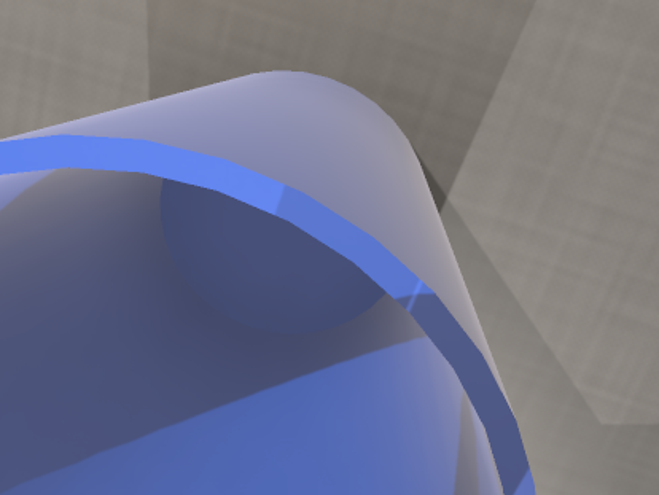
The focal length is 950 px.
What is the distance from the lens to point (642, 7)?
179 mm

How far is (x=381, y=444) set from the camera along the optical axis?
0.155 metres

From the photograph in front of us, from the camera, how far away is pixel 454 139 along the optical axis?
0.628 ft

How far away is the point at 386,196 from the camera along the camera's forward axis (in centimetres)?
10.7

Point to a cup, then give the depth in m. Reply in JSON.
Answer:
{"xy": [132, 392], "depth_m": 0.171}

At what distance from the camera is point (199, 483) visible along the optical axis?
16.1 centimetres

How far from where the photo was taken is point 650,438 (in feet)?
0.686

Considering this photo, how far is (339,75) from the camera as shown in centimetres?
19.0
